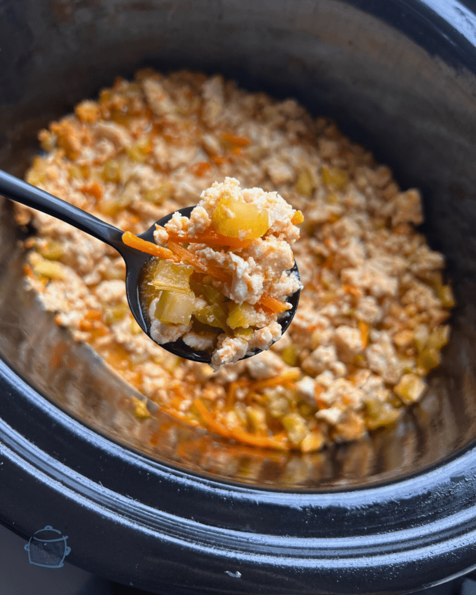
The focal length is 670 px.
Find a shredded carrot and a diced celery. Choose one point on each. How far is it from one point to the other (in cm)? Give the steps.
Shredded carrot: pixel (237, 430), depth ≈ 30.2 cm
Diced celery: pixel (240, 219), depth ≈ 22.5 cm
Offset in the image plane ≈ 8.7 cm
Depth offset = 30.2 - 22.5 = 7.7 cm
Straight-line distance = √(offset in the image plane² + depth offset²) = √(8.7² + 7.7²) = 11.6 cm
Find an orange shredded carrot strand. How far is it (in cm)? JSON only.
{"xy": [210, 240], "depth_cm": 23.2}
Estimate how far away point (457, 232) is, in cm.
31.7
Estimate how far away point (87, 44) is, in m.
0.315
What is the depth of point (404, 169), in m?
0.335
